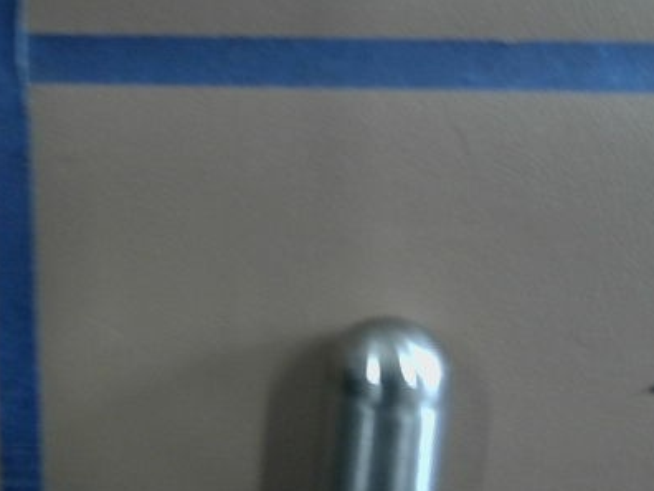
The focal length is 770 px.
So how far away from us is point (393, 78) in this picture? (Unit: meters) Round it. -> 0.15 m
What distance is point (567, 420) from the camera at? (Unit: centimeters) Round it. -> 17 cm
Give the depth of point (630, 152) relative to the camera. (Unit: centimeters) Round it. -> 16 cm
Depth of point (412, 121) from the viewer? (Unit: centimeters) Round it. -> 15 cm
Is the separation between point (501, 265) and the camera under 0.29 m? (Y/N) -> Y
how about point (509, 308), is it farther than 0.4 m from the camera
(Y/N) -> N
